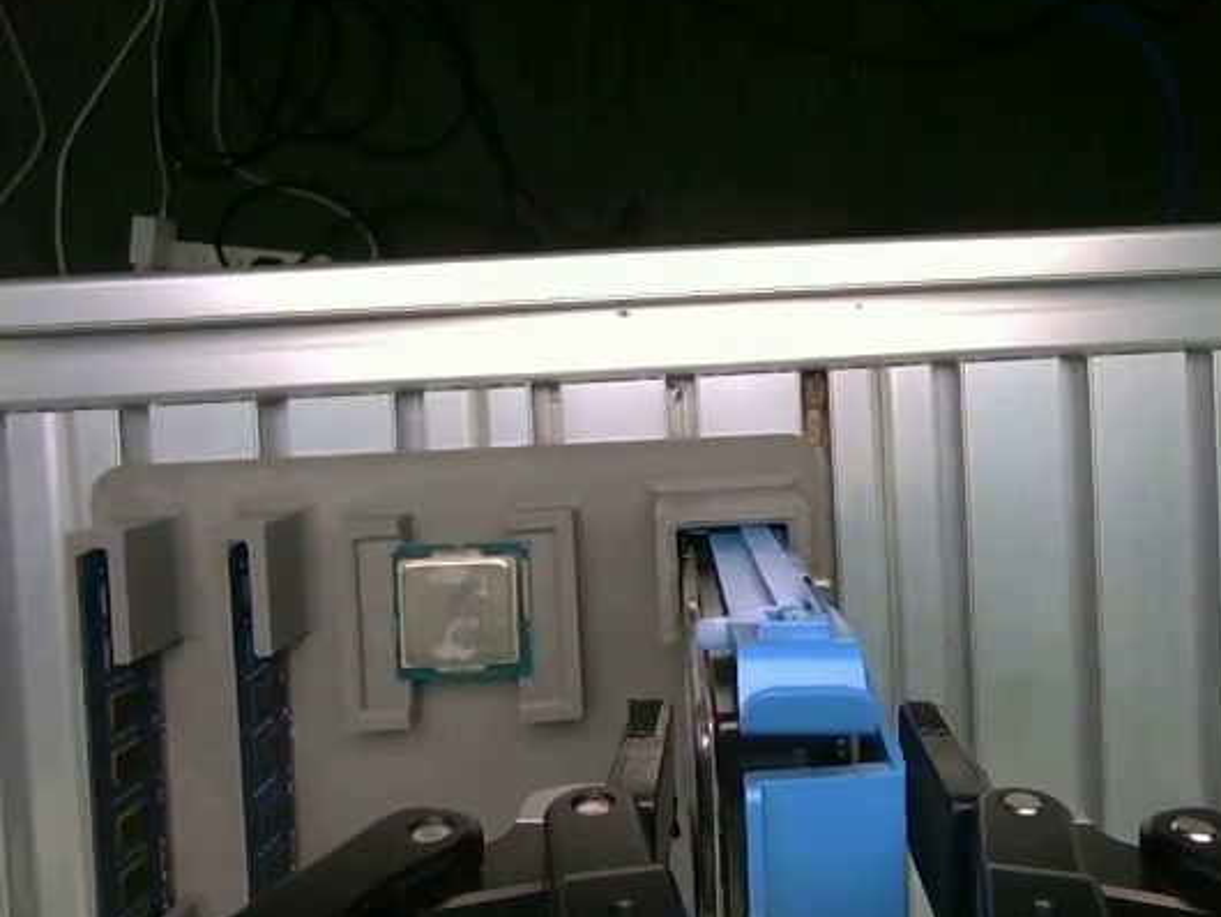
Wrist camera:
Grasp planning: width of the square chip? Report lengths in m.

0.035 m

